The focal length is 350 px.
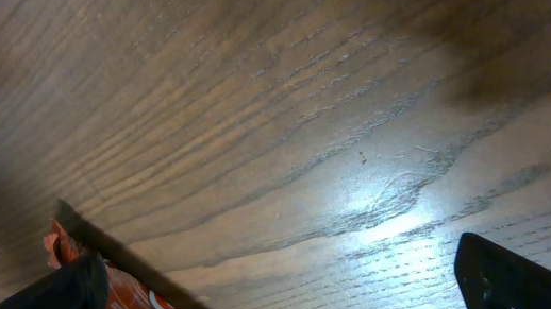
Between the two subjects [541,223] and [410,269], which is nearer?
[541,223]

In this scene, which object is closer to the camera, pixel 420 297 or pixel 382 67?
pixel 382 67

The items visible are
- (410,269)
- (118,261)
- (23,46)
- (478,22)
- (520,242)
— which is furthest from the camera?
(118,261)

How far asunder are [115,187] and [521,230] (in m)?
0.20

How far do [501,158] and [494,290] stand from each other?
0.07 m

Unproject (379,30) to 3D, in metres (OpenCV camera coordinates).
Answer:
(0.038, -0.046, 0.126)

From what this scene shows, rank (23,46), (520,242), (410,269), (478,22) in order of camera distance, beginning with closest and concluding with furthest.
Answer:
(478,22) < (520,242) < (410,269) < (23,46)

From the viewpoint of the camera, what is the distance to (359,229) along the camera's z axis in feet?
0.52

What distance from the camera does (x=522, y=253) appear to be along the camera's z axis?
0.454ft

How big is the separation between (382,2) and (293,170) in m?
0.08

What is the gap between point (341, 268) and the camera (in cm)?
17.0

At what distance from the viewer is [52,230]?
0.757ft

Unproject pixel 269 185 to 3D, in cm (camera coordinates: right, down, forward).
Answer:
(-0.3, 1.5, 16.7)

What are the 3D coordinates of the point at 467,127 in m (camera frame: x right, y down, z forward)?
(0.071, -0.010, 0.128)

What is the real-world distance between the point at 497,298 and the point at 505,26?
0.09m

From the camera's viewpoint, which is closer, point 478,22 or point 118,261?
point 478,22

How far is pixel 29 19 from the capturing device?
17.9 centimetres

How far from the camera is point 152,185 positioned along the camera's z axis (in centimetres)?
19.3

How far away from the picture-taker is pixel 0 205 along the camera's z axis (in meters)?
0.25

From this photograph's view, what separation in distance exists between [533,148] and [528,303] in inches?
2.93

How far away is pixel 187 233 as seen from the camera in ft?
0.65

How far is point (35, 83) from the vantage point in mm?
194

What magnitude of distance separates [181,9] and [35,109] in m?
0.12
